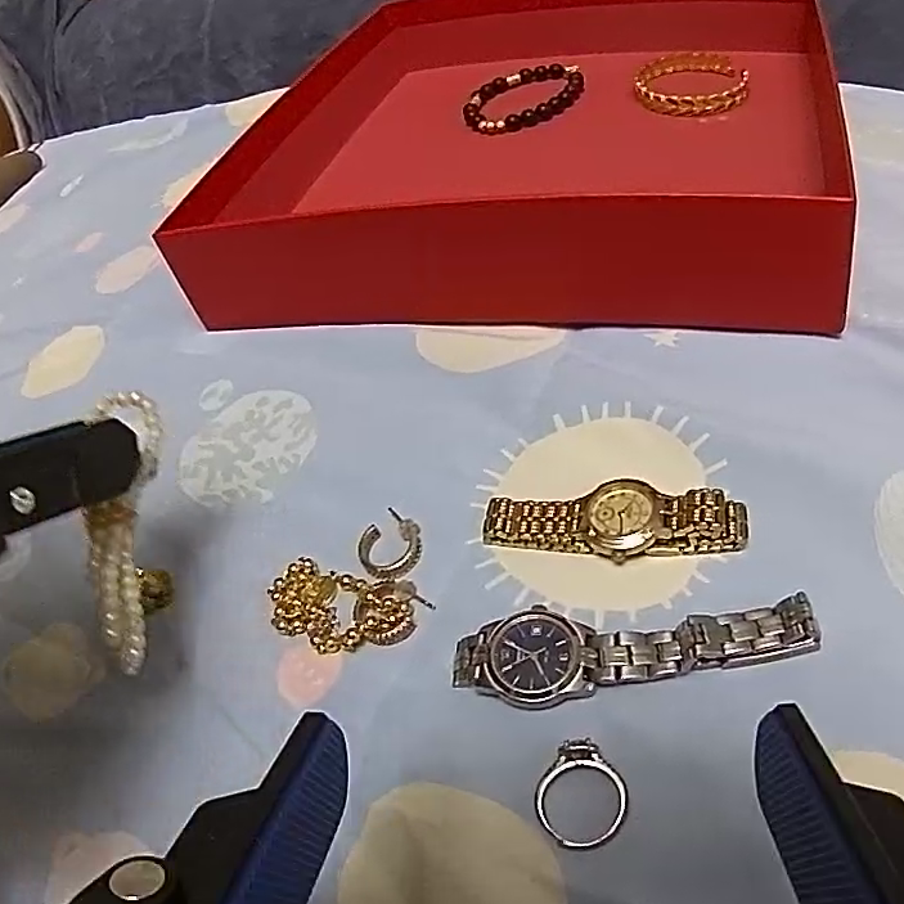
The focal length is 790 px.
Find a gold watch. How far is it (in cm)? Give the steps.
Pixel: (620, 520)
Endpoints: (482, 533), (746, 508)
Apparent span = √((746 - 482)² + (533 - 508)²) = 265 px
True span ≈ 6.9 cm
Depth = focal length · true span / apparent span = 790 · 6.9 / 265 = 20.6 cm
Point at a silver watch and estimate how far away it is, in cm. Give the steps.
Pixel: (534, 660)
Endpoints: (454, 663), (819, 641)
Apparent span = √((819 - 454)² + (663 - 641)²) = 366 px
True span ≈ 8.7 cm
Depth = focal length · true span / apparent span = 790 · 8.7 / 366 = 18.8 cm
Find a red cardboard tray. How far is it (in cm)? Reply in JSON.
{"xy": [562, 219], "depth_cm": 21.7}
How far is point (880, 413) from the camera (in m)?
0.212
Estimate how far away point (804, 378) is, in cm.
22.3
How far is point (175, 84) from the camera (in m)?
0.893
